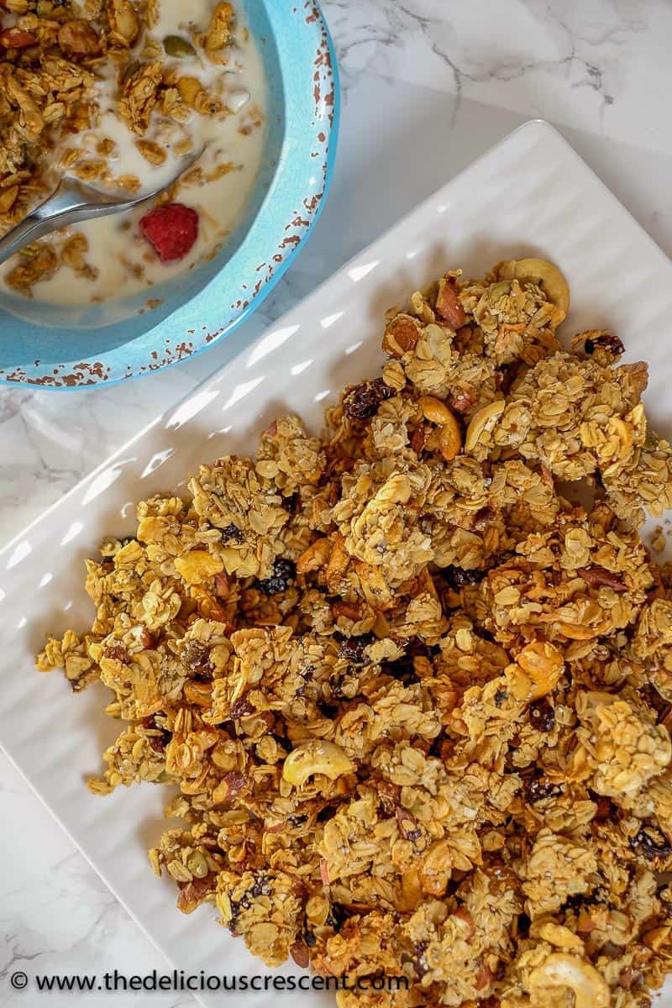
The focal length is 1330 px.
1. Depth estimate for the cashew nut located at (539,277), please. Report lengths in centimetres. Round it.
43 cm
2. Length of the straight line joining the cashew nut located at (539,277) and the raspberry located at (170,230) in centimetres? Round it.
12 cm
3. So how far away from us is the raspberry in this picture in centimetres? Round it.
44 cm
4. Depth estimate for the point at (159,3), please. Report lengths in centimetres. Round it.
43 cm
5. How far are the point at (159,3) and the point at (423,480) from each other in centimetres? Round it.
18 cm
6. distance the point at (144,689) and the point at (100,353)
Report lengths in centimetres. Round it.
11 cm
